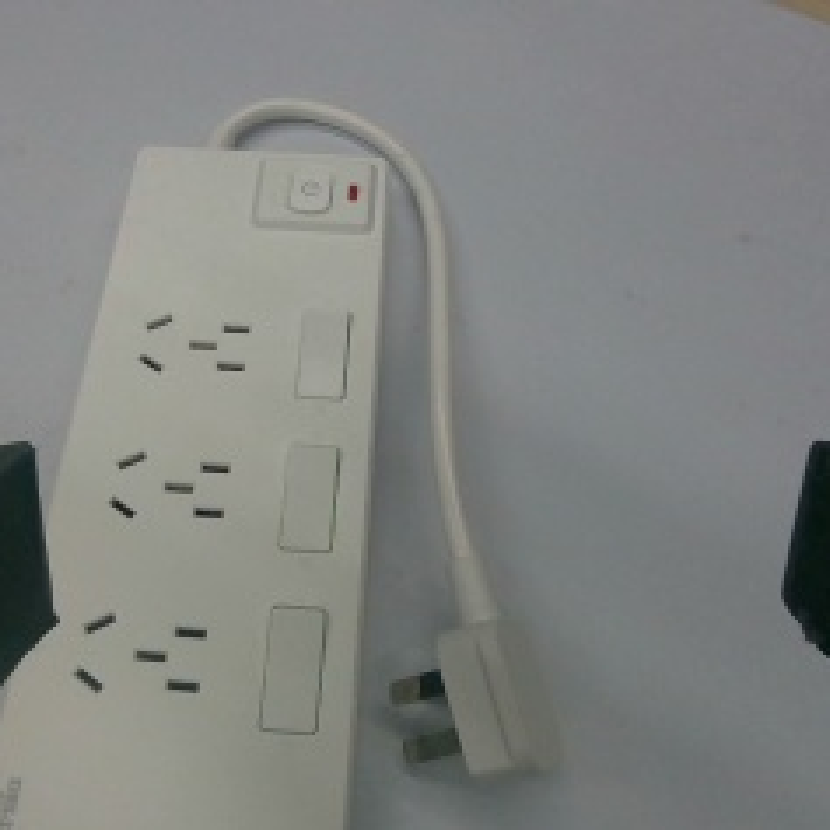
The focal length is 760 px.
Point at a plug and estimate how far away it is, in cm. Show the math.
Position in the image: (488, 681)
Endpoints: (456, 631), (488, 774)
Size in the image = sqrt((488 - 456)**2 + (774 - 631)**2) = 147 px
Physical size ~ 3.2 cm
Distance = focal length * physical size / size in the image = 760 * 3.2 / 147 = 16.5 cm
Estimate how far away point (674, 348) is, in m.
0.249
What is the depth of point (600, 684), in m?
0.207
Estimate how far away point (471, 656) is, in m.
0.180
